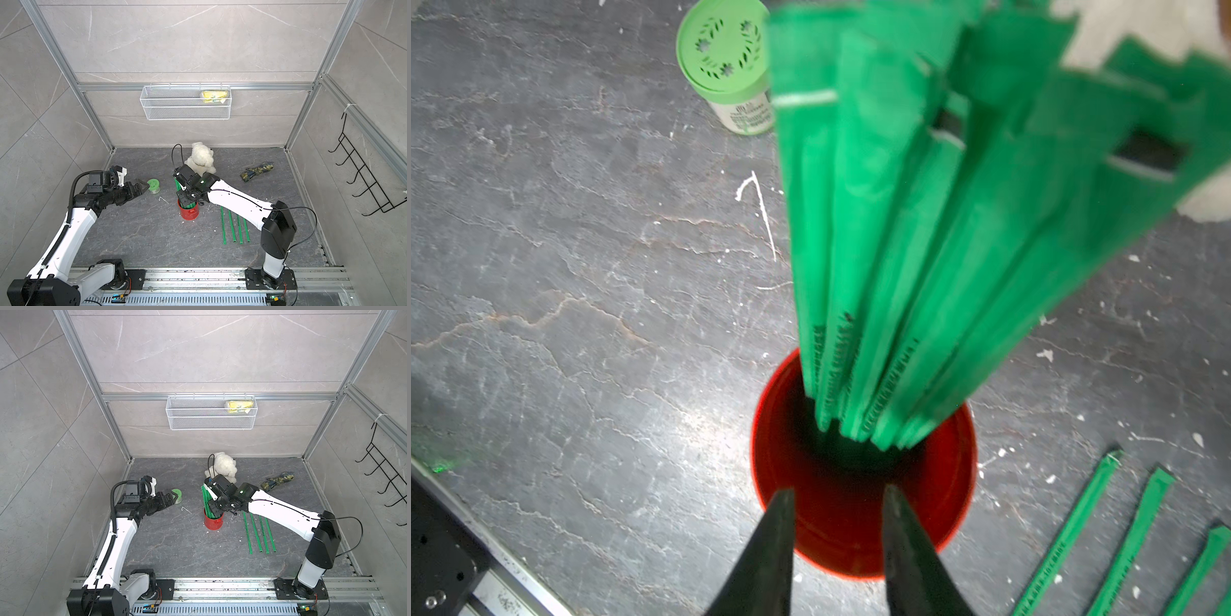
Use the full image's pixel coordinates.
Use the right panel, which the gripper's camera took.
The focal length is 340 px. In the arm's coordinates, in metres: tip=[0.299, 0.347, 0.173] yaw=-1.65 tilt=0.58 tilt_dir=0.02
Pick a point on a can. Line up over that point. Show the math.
Can: pixel (957, 480)
Going straight down, the gripper lands at: (858, 409)
Error right in the picture ≈ 0.045 m
Error up in the picture ≈ -0.011 m
Picture right, in the arm's axes = (cos(yaw), sin(yaw)) = (cos(-1.65), sin(-1.65)) = (-0.079, -0.997)
Picture up, in the arm's axes = (-sin(yaw), cos(yaw)) = (0.997, -0.079)
Move = error right * picture right + error up * picture up = 0.045 * (-0.079, -0.997) + (-0.011) * (0.997, -0.079) = (-0.015, -0.044) m
Goal = tip + move = (0.299, 0.347) + (-0.015, -0.044) = (0.284, 0.303) m
Length of the move = sqrt((-0.015)^2 + (-0.044)^2) = 0.046 m
Lined up before moving (within 0.02 m)? 0.046 >= 0.02, so no
